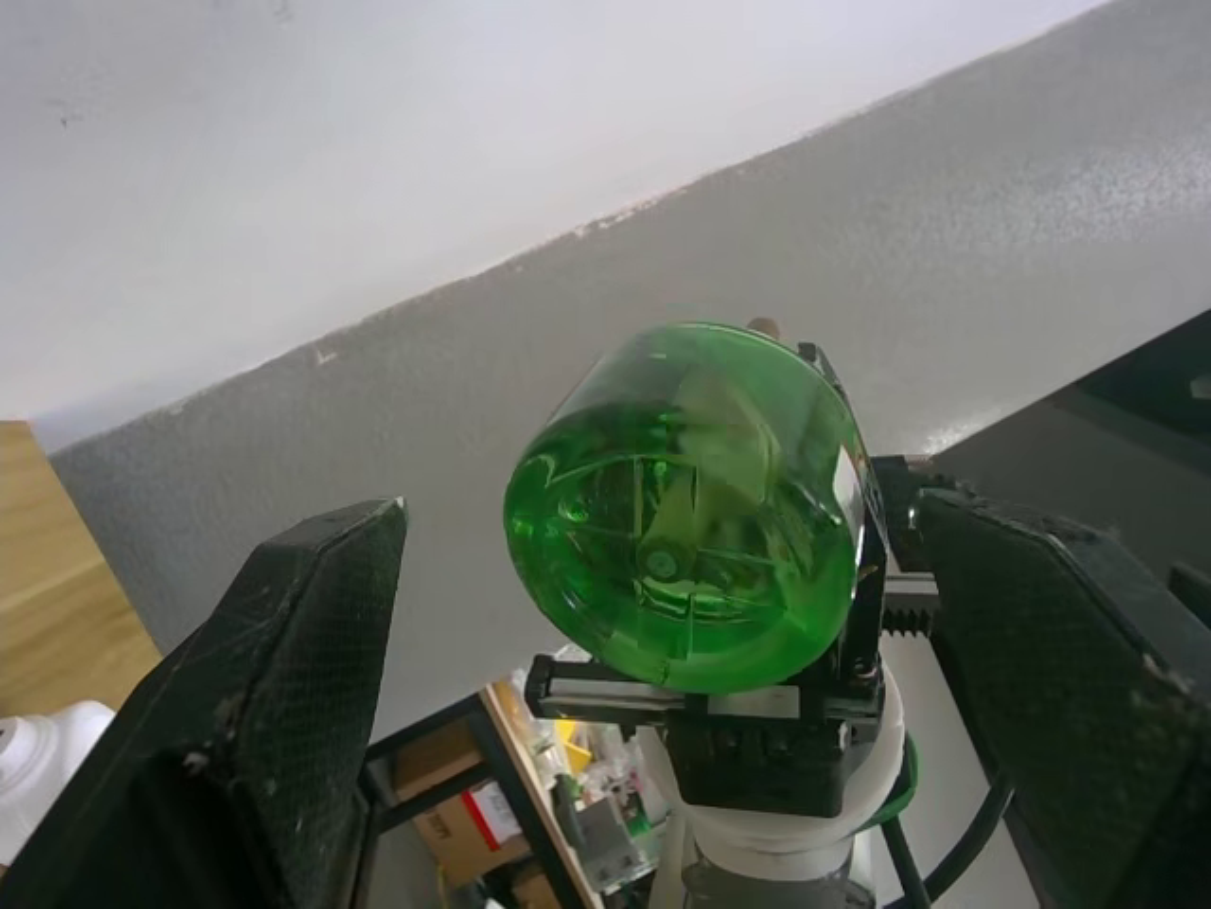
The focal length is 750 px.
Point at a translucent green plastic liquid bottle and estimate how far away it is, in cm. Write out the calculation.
Position in the image: (684, 502)
Edge pixels: (562, 403), (845, 619)
Apparent size = sqrt((845 - 562)^2 + (619 - 403)^2) = 356 px
True size ≈ 4.3 cm
Depth = focal length * true size / apparent size = 750 * 4.3 / 356 = 9.1 cm
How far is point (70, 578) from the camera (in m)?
0.430
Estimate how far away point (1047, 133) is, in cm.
69.4
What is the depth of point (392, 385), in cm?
63.1
